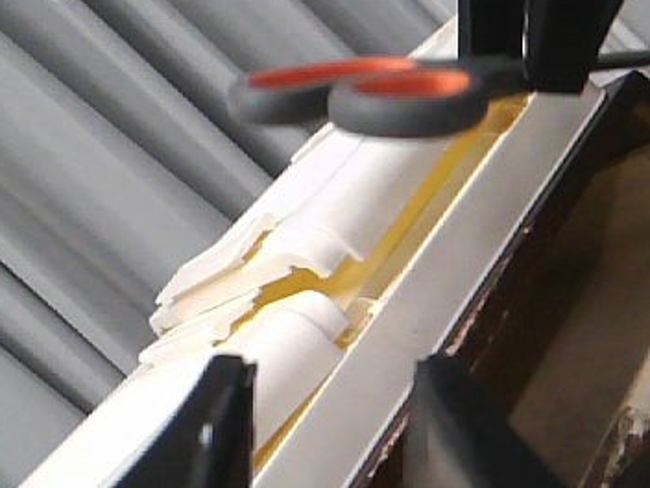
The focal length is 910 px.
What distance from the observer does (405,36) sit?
41.11 inches

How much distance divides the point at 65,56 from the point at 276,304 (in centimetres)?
60.3

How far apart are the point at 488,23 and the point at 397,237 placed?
0.099 m

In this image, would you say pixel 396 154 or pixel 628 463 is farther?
pixel 396 154

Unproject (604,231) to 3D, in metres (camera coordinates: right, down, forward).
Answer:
(0.143, -0.006, 0.468)

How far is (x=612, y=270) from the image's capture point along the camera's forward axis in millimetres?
472

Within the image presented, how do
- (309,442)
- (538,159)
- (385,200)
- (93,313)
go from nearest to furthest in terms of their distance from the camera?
(309,442), (385,200), (538,159), (93,313)

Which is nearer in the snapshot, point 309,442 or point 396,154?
point 309,442

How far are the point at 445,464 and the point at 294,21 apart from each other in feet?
3.042

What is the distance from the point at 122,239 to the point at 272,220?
1.605 feet

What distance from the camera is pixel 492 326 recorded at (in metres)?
0.346

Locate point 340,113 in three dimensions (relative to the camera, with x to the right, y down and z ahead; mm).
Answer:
(4, -34, 233)

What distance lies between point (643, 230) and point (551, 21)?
222mm

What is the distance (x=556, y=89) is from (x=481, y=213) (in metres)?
0.099

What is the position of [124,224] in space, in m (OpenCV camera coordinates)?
(-0.187, -0.018, 0.853)

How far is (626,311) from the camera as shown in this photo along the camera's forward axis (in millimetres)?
434

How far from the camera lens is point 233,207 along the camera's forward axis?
91.2 centimetres

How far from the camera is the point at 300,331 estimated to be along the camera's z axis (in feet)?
1.084

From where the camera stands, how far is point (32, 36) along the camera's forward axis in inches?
34.37

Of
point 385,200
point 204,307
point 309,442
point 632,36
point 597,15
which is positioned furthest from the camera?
point 632,36

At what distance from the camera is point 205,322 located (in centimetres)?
41.6

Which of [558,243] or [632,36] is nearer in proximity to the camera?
[558,243]

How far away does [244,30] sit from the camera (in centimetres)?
98.3
